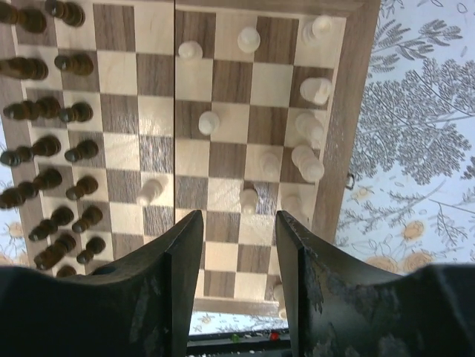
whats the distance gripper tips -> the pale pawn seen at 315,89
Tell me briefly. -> 4.0 in, roughly.
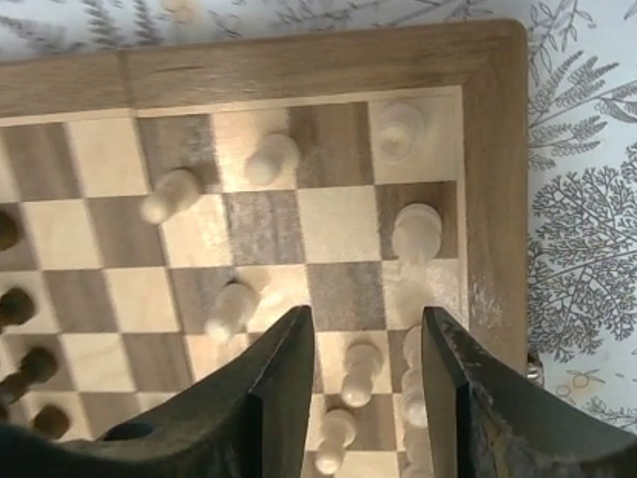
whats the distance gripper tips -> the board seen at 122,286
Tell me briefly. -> 5.8 in, roughly.
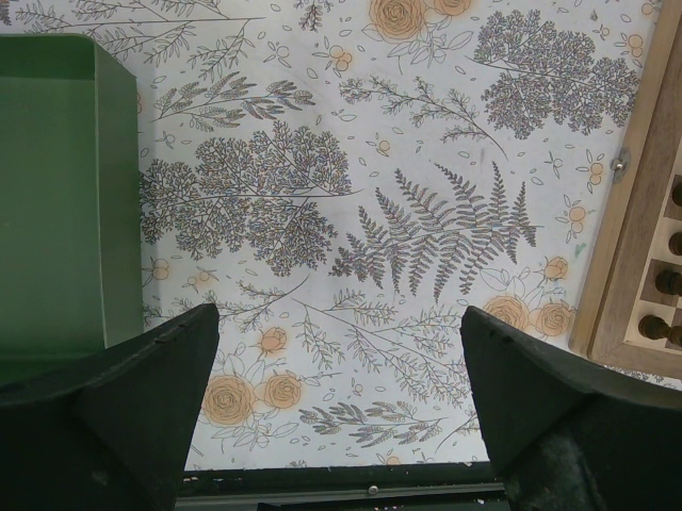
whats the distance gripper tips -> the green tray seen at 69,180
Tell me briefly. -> 9.3 in, roughly.
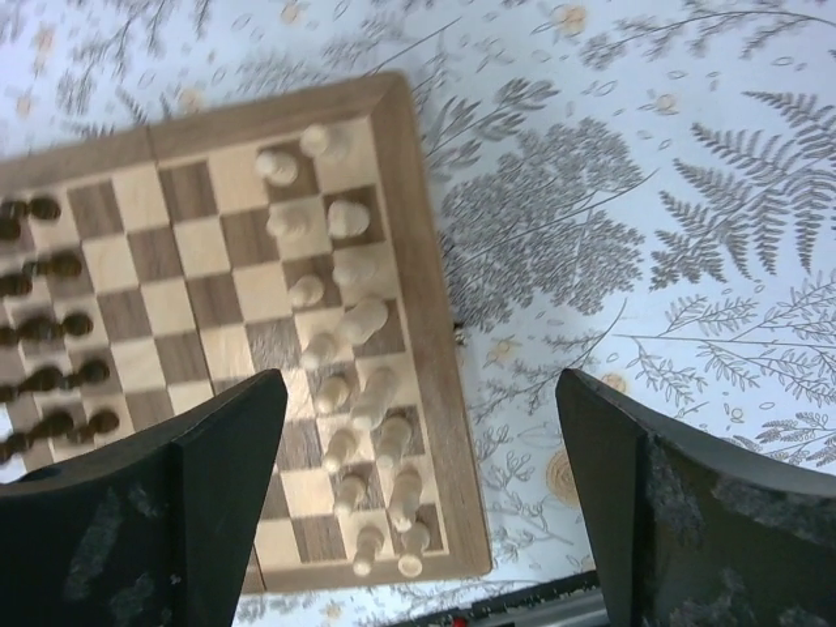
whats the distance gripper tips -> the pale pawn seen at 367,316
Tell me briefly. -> 4.7 in, roughly.
